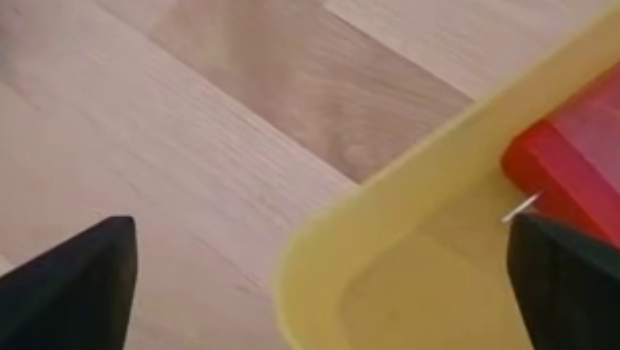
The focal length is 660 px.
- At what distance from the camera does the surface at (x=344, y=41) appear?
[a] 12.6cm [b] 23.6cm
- [b]
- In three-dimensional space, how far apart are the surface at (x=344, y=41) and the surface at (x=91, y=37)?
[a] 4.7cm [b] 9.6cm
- [b]
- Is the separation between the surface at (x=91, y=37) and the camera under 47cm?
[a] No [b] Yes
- [b]
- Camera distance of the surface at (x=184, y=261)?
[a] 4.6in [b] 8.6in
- [b]
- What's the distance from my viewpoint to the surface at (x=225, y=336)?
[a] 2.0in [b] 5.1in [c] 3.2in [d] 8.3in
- [d]
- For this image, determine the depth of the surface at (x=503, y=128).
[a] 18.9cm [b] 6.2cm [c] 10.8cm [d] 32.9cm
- [a]
